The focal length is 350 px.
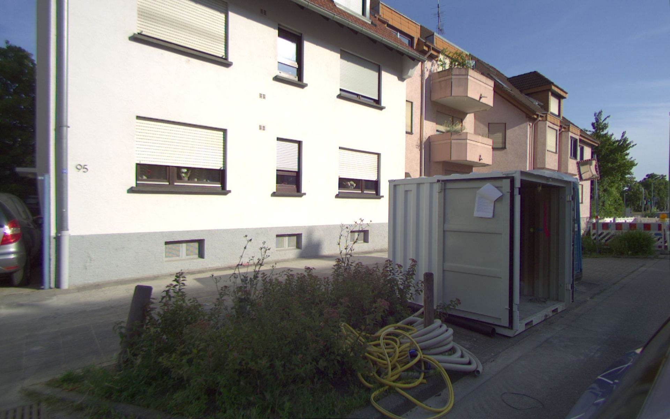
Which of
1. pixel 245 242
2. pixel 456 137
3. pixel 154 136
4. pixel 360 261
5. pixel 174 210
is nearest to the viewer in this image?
pixel 154 136

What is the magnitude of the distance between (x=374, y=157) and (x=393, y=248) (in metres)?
5.85

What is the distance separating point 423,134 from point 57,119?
13.3 meters

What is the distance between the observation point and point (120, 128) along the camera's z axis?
20.8 ft

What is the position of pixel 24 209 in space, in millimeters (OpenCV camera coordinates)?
(-6077, 82, 6885)

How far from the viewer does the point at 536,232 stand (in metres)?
5.64

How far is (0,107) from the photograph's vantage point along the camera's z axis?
12.8 m

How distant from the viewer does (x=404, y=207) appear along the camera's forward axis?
5.30 metres

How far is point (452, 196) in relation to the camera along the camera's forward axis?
4534mm

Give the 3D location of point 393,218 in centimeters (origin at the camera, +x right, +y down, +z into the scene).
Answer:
(99, 19, 546)

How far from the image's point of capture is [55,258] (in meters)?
5.75

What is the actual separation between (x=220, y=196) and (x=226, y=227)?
66cm

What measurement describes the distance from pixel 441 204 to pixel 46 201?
6.18 metres

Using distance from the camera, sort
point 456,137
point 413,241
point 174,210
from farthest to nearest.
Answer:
1. point 456,137
2. point 174,210
3. point 413,241

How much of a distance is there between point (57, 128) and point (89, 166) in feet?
2.38

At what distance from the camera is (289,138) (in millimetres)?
8836

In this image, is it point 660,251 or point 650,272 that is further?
point 660,251

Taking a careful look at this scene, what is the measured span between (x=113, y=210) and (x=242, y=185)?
8.42 feet

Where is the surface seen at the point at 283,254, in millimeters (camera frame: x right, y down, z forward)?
(-1181, 1170, 8651)

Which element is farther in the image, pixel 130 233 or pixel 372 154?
pixel 372 154

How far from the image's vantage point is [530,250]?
5707 mm

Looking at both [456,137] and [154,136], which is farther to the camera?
[456,137]

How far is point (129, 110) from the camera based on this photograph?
21.1ft
